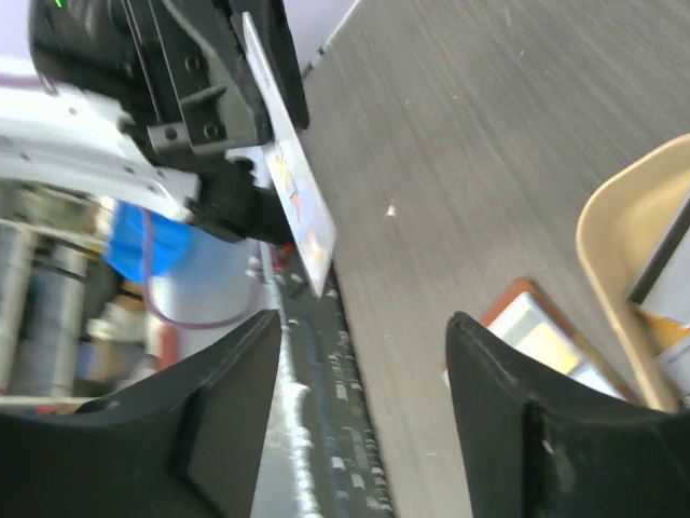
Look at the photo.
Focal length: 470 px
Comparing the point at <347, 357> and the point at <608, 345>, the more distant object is the point at <347, 357>.
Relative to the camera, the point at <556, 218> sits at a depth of 333 millimeters.
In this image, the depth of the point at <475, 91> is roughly 425 millimeters.
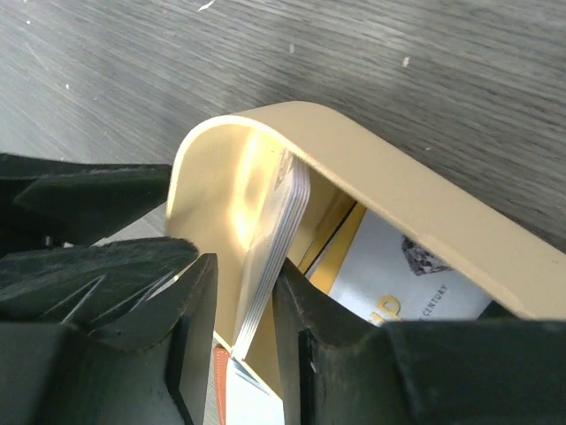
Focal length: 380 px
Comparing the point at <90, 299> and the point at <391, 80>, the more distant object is the point at <90, 299>.
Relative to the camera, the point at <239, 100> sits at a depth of 168 millimeters.
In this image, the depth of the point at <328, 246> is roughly 151 millimeters.
